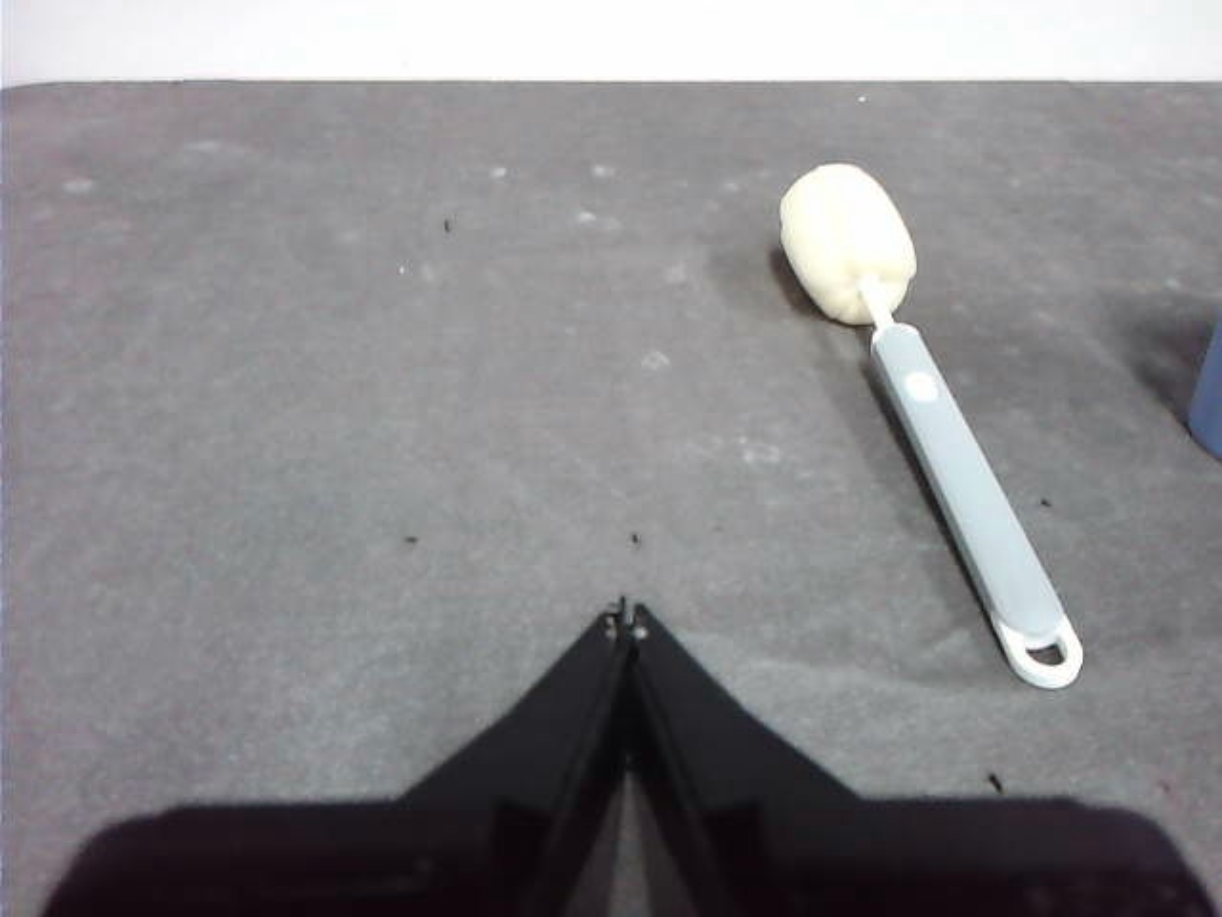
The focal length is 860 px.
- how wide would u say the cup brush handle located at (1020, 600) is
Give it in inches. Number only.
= 0.8
